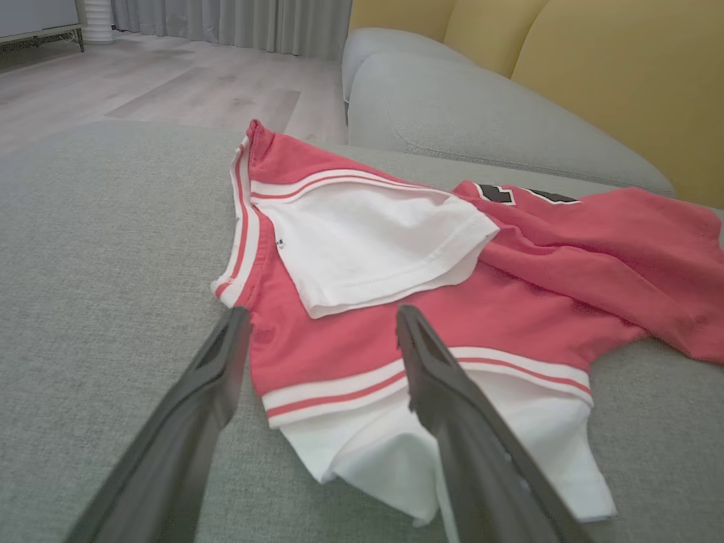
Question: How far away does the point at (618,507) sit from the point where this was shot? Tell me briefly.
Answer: Approximately 16.0 cm.

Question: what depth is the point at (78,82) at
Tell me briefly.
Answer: Estimated at 168.8 cm.

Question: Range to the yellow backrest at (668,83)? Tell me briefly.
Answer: Maybe 82.4 cm.

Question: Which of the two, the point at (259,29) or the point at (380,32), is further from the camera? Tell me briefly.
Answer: The point at (259,29) is the farther one.

